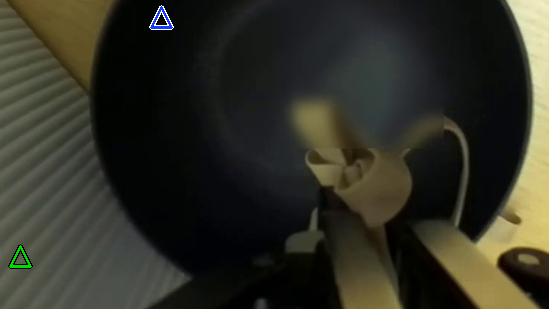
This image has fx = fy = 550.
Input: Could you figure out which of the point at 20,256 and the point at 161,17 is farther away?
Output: the point at 161,17
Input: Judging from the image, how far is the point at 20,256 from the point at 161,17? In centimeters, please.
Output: 11.3 centimetres
